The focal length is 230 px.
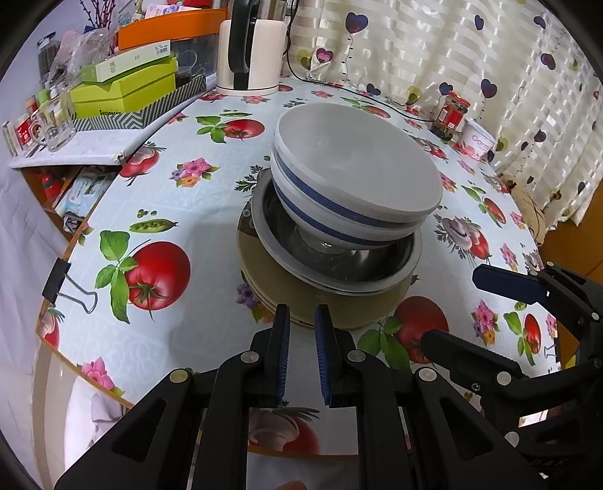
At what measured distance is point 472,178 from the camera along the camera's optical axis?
384 millimetres

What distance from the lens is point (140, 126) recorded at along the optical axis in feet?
0.94

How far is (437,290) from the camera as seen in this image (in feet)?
0.69

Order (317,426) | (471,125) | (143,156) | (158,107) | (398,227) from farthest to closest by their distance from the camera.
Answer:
(471,125) > (158,107) > (143,156) > (317,426) > (398,227)

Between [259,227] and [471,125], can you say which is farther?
[471,125]

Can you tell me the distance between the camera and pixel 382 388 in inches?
2.39

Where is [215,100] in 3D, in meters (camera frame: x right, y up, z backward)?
(-0.166, 0.301, -0.365)

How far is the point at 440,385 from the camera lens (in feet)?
0.19

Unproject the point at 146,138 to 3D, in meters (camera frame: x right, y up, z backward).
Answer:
(-0.264, 0.198, -0.299)

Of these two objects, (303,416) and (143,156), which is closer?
(303,416)

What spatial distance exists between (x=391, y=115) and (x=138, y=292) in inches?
24.00

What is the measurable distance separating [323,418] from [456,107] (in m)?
0.65

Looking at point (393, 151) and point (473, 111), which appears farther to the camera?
point (473, 111)

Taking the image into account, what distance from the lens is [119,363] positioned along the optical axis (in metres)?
0.13

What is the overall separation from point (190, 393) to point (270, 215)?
0.399 feet

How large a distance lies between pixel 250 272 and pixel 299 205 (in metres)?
0.06

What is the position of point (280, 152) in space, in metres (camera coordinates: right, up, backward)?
(-0.010, 0.050, -0.108)

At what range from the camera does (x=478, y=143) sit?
42.7 centimetres

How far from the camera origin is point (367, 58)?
0.43 m

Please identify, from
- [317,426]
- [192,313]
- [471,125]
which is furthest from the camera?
[471,125]

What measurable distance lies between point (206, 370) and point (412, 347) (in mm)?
169

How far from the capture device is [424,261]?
229mm

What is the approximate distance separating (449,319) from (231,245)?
226 millimetres
